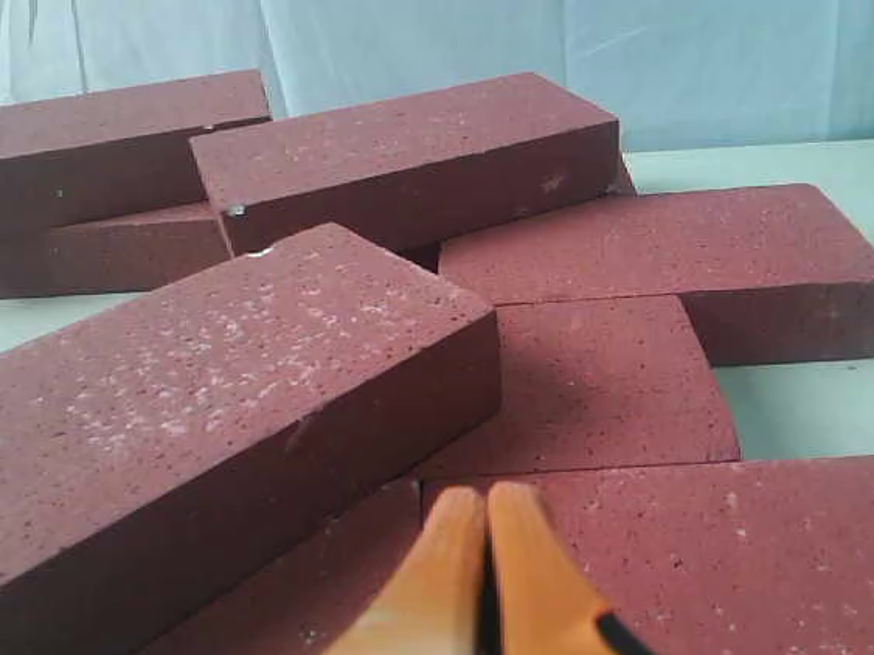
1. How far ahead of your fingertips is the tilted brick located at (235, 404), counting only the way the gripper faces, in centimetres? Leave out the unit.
13.3
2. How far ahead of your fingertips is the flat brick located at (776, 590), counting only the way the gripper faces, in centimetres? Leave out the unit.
9.8
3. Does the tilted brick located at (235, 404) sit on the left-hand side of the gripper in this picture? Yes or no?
Yes.
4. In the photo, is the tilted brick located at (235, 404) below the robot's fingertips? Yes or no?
No.
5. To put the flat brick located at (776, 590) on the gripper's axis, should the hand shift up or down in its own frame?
down
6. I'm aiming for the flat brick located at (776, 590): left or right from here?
right
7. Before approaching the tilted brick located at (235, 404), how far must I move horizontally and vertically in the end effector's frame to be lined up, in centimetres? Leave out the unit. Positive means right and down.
[-8.5, 3.8]
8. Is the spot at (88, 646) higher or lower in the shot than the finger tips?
Lower.
